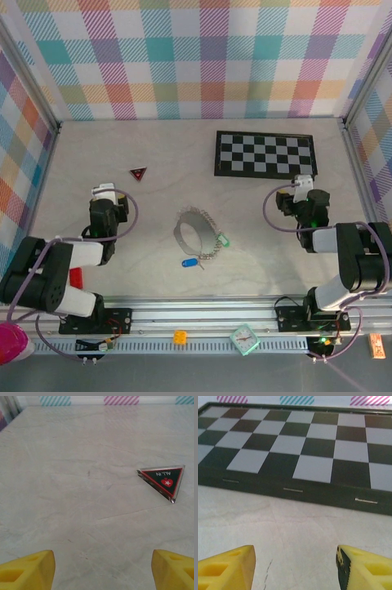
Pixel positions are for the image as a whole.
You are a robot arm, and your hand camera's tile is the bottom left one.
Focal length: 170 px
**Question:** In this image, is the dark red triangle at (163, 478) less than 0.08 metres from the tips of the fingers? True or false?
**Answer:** false

